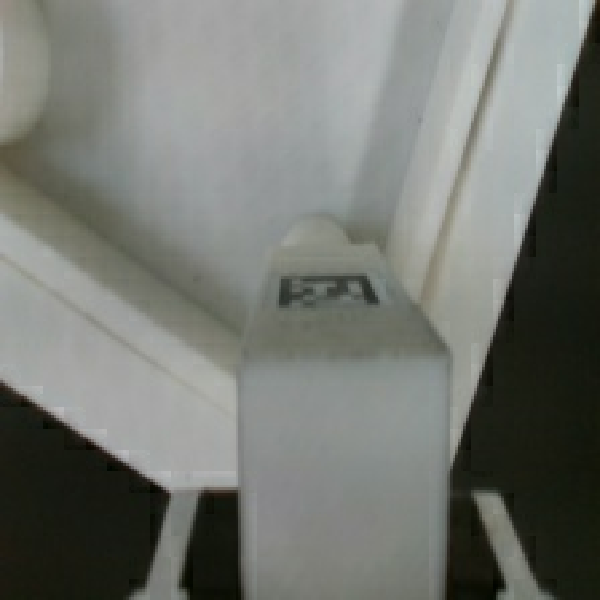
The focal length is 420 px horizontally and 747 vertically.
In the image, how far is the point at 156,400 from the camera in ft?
0.42

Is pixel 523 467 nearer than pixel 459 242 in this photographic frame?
No

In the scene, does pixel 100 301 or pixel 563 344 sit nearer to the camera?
pixel 100 301

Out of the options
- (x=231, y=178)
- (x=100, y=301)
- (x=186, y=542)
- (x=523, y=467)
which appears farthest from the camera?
(x=523, y=467)

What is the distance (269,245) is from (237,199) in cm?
1.4

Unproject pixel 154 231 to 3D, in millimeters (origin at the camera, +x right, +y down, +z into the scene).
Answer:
(-52, -12, 147)

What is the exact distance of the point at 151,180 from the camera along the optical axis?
14.5 centimetres

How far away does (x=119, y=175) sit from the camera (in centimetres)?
14.4

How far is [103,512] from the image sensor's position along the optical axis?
161mm

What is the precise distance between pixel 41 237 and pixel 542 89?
149 mm

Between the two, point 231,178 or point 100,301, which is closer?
point 100,301

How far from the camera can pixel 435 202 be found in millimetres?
126

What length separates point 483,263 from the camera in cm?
13.0

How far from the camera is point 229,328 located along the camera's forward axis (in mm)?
152

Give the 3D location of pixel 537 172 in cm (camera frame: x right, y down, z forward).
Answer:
(7.0, -2.1, 12.7)

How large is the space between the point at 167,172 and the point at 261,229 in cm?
3.4

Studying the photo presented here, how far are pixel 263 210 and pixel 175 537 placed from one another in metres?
0.09

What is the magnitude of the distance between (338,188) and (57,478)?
121 mm

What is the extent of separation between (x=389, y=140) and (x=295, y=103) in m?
0.03

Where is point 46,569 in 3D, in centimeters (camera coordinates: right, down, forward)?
(-10.0, 6.0, 16.4)

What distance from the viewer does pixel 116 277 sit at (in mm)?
133

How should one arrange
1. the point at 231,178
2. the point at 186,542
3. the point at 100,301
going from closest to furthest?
the point at 186,542
the point at 100,301
the point at 231,178

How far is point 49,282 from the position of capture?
0.405 feet
